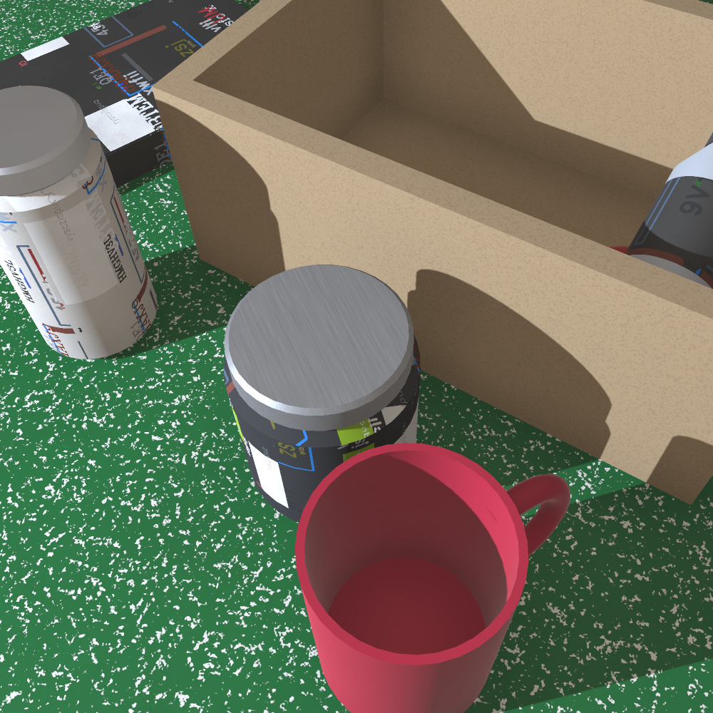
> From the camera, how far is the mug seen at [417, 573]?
It's 35.0 centimetres away.
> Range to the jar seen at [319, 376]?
29.6 centimetres from the camera.
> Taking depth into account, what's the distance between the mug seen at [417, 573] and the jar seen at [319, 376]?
My estimate is 11.2 centimetres.
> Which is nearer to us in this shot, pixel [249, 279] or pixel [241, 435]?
That's pixel [241, 435].
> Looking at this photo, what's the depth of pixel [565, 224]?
Somewhere near 47.5 centimetres.
